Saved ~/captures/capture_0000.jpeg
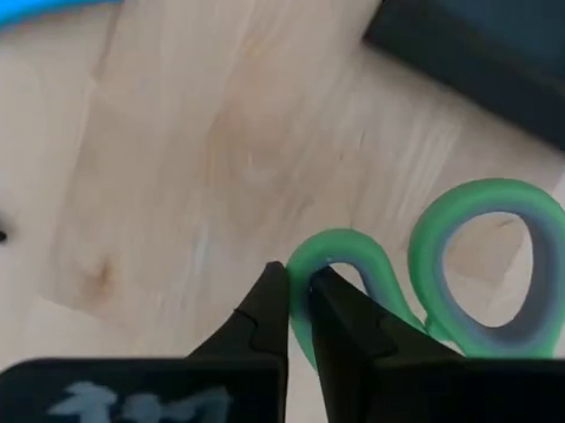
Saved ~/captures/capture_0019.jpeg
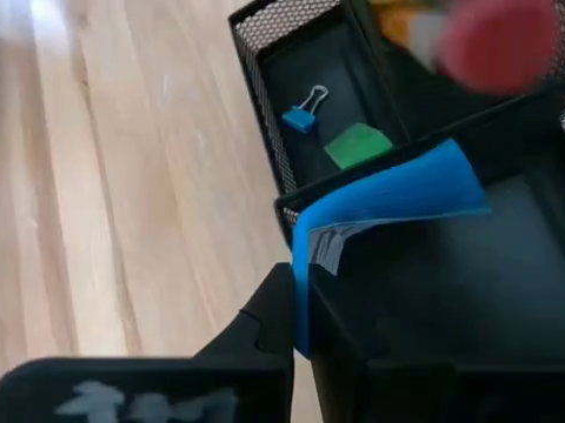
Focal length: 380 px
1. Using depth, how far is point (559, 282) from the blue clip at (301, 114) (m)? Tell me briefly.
Roughly 0.128 m.
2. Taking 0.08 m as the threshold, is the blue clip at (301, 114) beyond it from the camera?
Yes
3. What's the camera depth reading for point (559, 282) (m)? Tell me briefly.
About 0.146 m from the camera.
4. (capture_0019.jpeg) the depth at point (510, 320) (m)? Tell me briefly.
Close to 0.149 m.
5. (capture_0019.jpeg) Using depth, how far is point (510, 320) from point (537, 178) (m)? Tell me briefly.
My estimate is 0.057 m.
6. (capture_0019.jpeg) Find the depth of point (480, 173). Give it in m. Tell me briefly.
About 0.161 m from the camera.
